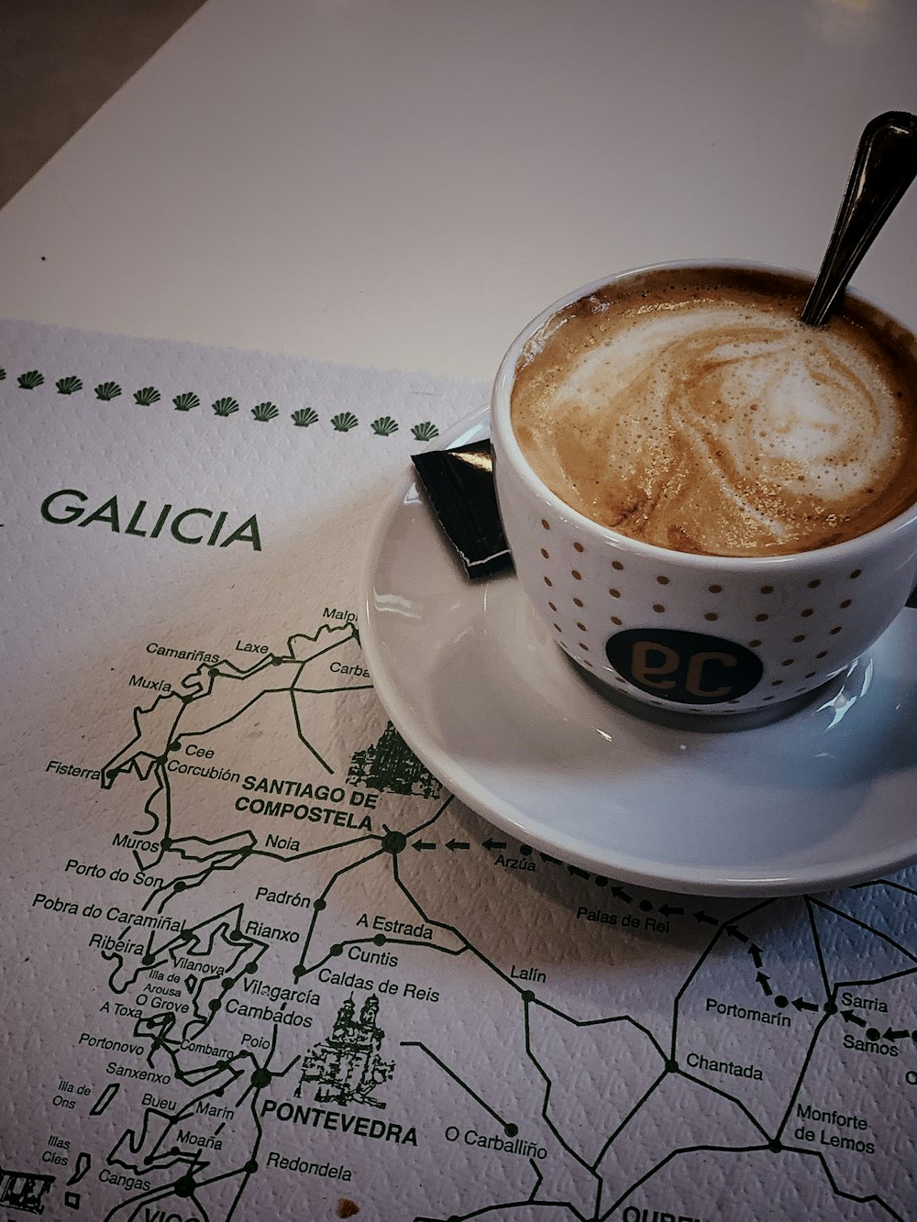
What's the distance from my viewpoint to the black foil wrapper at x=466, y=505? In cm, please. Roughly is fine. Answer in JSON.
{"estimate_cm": 36}
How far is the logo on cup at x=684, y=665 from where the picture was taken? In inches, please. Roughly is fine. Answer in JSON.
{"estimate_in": 12}
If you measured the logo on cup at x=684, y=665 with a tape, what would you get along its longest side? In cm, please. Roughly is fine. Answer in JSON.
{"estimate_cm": 3}
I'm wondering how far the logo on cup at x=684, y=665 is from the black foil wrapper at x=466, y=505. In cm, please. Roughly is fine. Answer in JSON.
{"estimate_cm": 8}
